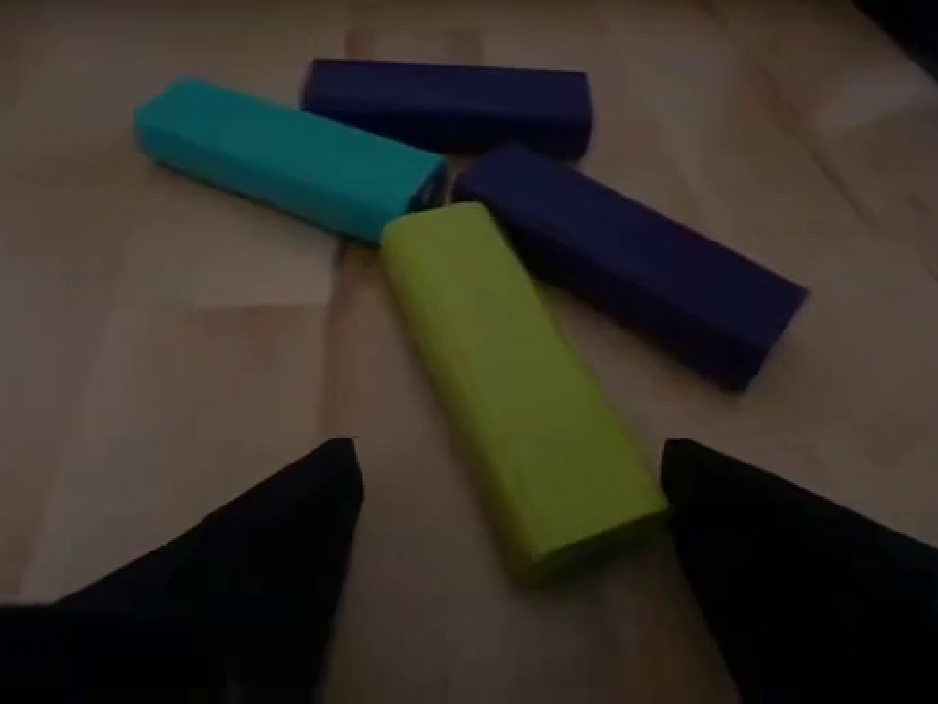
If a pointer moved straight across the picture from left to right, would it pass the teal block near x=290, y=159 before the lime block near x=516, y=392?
yes

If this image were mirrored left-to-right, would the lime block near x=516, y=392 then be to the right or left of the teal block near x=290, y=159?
left

